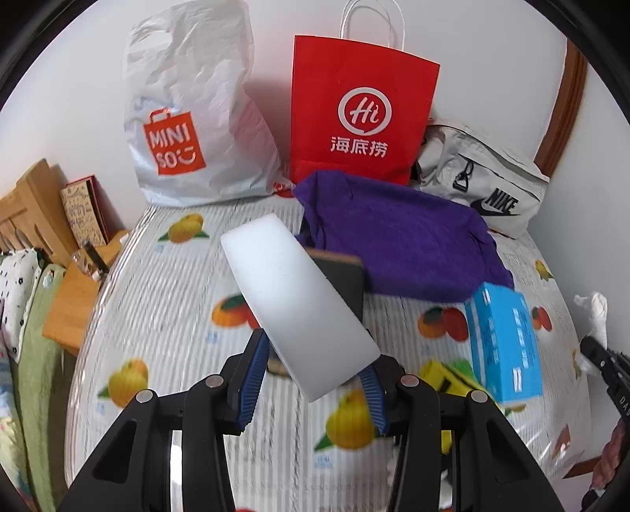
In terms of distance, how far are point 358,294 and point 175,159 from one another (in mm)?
295

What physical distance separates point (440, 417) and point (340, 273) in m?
0.180

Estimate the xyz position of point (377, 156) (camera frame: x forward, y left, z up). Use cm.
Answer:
(37.5, -11.6, 20.5)

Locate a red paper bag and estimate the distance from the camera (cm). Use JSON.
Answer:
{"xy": [358, 106], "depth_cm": 30.3}

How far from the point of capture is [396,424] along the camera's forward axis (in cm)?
6.0

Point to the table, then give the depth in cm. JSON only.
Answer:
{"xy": [165, 299], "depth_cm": 26.4}

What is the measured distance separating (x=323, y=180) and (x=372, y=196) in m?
0.093

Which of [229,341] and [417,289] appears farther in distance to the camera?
[417,289]

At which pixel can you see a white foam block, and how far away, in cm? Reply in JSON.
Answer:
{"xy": [295, 299], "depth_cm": 8.7}

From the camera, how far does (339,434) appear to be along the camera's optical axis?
0.196m

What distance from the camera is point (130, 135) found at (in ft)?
0.804

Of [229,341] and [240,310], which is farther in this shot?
[240,310]

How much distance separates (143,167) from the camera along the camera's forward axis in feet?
0.936

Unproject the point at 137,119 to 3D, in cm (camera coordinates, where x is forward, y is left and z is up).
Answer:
(21.4, 23.7, 21.1)

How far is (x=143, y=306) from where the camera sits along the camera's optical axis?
0.835 ft

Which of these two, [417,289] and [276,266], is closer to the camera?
[276,266]

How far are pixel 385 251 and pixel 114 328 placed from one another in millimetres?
390

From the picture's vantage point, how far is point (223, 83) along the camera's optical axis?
0.683 feet

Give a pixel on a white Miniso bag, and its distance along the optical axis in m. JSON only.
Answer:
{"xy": [189, 126], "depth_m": 0.233}

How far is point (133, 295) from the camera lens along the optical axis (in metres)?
0.261

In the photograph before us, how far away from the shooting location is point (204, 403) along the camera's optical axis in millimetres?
62

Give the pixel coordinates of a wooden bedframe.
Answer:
[32, 209]
